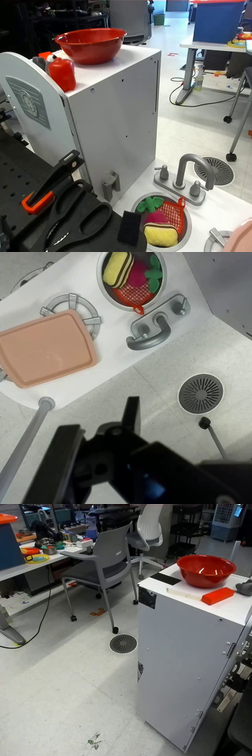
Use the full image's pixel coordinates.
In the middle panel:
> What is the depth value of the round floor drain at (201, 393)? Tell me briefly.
The camera is 124 cm from the round floor drain at (201, 393).
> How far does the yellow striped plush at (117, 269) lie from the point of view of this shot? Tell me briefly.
It's about 58 cm away.
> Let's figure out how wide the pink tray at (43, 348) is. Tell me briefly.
Probably around 15 cm.
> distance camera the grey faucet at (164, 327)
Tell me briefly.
About 56 cm from the camera.
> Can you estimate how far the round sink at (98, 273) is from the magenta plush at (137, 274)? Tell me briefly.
The distance is about 9 cm.
